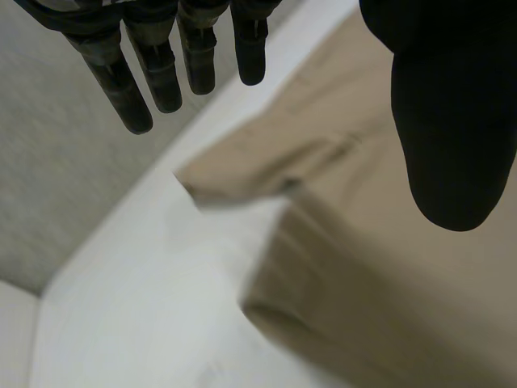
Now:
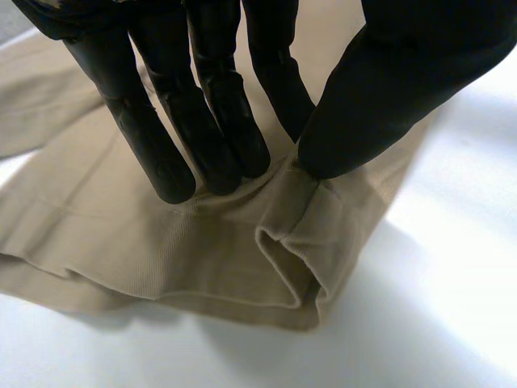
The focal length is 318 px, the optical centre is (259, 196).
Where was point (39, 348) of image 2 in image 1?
out of view
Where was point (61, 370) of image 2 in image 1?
out of view
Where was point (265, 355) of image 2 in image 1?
out of view
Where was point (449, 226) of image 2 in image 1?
out of view
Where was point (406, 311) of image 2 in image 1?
out of view
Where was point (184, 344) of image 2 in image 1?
out of view
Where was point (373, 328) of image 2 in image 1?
out of view
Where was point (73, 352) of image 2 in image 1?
out of view
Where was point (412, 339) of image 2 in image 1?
out of view
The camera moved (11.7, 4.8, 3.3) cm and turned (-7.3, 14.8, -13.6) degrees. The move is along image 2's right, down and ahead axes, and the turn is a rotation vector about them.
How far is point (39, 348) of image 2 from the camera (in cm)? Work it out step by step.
In image 1: out of view, so can't triangulate
Depth by eye ≈ 22.7 cm
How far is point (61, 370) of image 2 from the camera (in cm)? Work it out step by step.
In image 1: out of view, so can't triangulate
Depth by eye ≈ 21.7 cm
